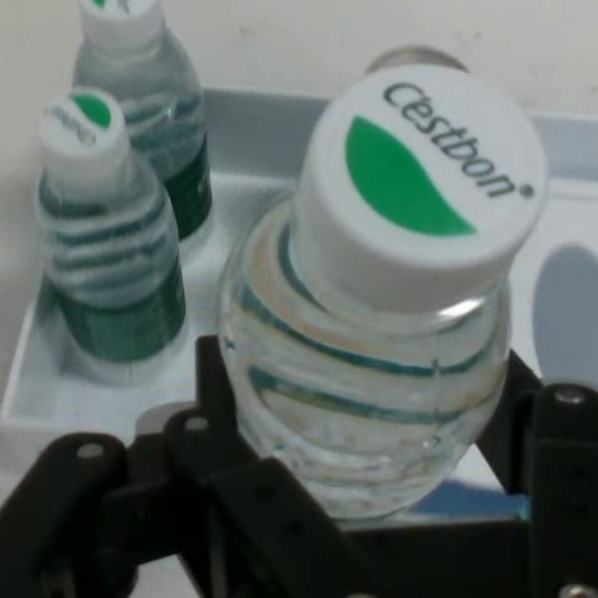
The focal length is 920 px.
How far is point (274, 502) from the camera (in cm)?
11.1
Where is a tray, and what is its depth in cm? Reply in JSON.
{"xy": [595, 279], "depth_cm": 41.9}
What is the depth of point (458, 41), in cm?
58.8
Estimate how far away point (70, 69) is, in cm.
59.0
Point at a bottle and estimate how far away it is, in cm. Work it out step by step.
Position in the image: (108, 233)
Edge pixels: (40, 244), (174, 226)
Size in pixels = sqrt((174 - 40)**2 + (244 - 226)**2) = 135 px
Physical size ~ 5.5 cm
Distance from the camera = focal length * physical size / size in pixels = 920 * 5.5 / 135 = 37.5 cm
